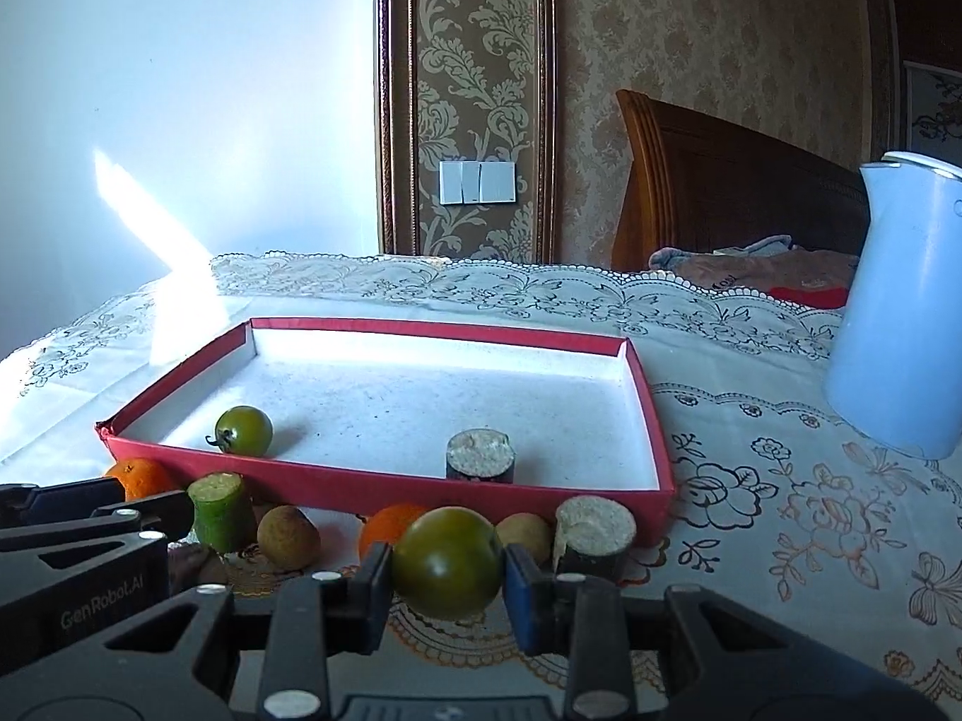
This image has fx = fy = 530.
(1) Which way would you flick the dark cut cylinder seen at (480, 454), left or right from the camera's view, to widen its gap to the green tomato seen at (244, 432)?
Solution: right
(2) When passing the dark cut cylinder seen at (480, 454) over to the green tomato seen at (244, 432), does the object travel leftward in the photo?
Solution: yes
